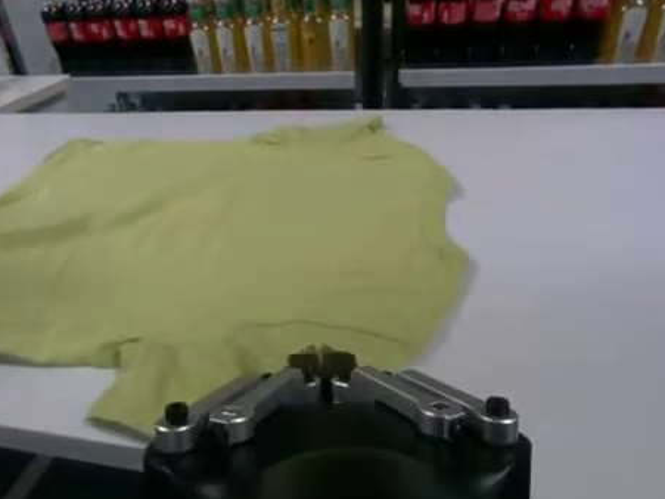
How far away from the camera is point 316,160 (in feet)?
1.93

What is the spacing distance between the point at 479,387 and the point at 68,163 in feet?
1.85

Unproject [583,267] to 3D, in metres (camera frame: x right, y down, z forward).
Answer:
(0.200, 0.015, 0.400)

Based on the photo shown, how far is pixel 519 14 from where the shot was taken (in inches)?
42.52

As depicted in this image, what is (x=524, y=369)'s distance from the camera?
31.7 centimetres

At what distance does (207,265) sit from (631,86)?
4.130ft

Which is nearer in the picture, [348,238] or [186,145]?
[348,238]

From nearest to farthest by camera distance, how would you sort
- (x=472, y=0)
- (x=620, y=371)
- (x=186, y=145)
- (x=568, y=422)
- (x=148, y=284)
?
(x=568, y=422) → (x=620, y=371) → (x=148, y=284) → (x=186, y=145) → (x=472, y=0)

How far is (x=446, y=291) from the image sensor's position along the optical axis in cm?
37.9

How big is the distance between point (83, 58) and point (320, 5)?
0.68 metres

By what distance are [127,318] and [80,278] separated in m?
0.08

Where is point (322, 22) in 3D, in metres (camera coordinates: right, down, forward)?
(-0.026, -0.540, 1.169)

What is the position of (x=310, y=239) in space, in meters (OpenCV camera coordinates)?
(-0.021, -0.009, 0.450)

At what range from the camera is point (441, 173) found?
53.6 centimetres

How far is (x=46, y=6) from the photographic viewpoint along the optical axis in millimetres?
1262

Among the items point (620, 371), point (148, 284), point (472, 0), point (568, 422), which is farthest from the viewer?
point (472, 0)

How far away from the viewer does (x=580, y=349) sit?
0.33 m

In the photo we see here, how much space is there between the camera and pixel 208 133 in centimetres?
69.9

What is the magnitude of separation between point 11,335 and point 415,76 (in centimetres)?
102.0

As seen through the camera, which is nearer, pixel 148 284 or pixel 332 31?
pixel 148 284

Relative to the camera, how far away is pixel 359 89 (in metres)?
1.12

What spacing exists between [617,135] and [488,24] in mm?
612

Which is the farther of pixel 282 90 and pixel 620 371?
pixel 282 90
